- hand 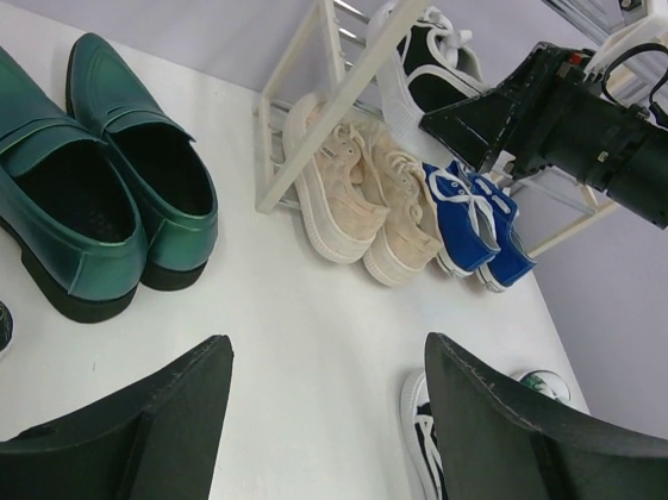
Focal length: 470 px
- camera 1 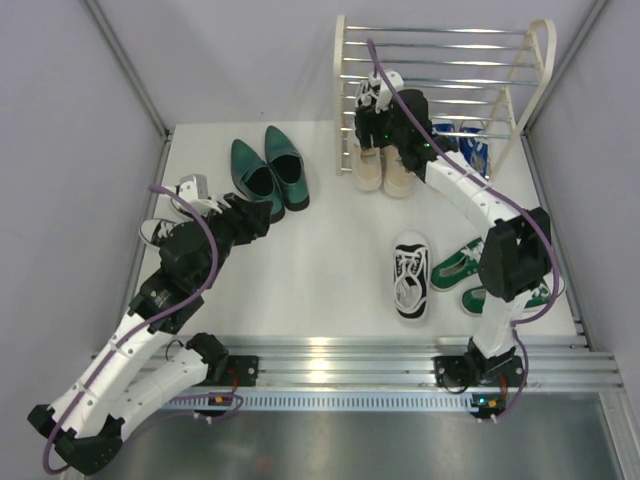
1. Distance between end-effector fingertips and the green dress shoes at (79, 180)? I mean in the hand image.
Approx. 32.3 centimeters
